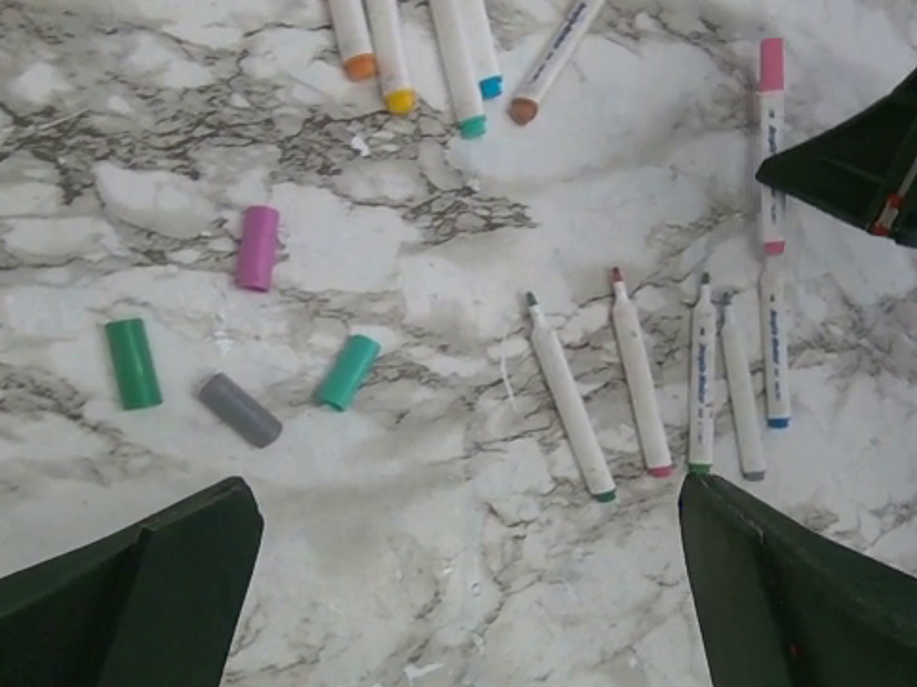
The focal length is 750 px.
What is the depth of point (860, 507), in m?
0.520
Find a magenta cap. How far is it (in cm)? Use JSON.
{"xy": [257, 246], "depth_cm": 27.1}
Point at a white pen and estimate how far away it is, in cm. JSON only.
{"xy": [579, 431], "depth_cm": 35.9}
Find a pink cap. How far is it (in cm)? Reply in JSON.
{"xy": [773, 46], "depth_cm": 44.6}
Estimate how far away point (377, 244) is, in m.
0.308
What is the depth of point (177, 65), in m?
0.263
